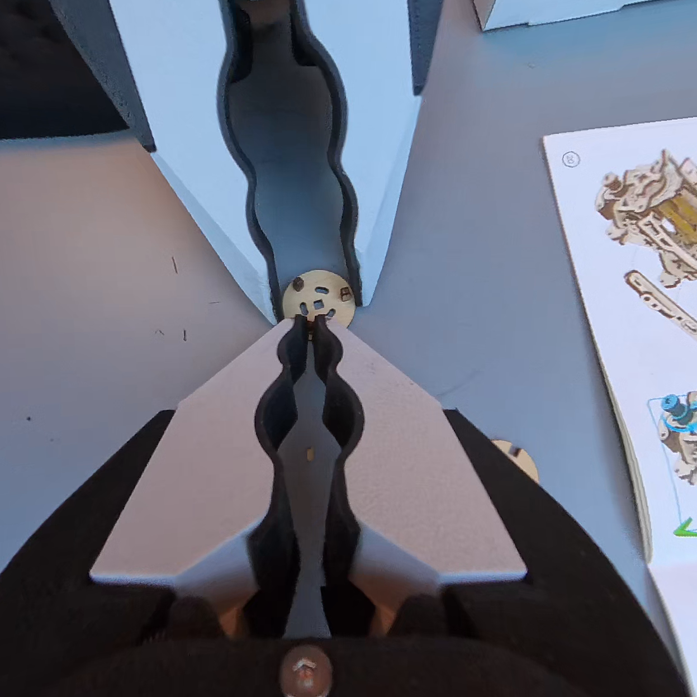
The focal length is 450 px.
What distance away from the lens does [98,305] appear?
0.517ft

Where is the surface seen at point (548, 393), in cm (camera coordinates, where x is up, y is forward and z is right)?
(-1.6, 15.9, 6.7)

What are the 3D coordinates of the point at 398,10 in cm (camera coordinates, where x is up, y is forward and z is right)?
(8.1, 11.3, 1.1)

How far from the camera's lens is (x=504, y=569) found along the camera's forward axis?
0.216 feet

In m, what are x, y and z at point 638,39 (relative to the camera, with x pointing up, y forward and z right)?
(0.122, 0.194, 0.113)

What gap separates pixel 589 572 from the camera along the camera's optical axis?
0.067m

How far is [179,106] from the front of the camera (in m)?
0.114

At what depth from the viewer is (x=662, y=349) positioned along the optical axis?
16.3cm

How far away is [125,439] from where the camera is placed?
14.8cm

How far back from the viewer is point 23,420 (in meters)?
0.147

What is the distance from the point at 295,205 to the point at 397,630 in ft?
0.482

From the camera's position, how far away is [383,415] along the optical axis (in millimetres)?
95

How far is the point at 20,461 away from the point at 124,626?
12.2 cm

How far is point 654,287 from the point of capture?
0.554 feet
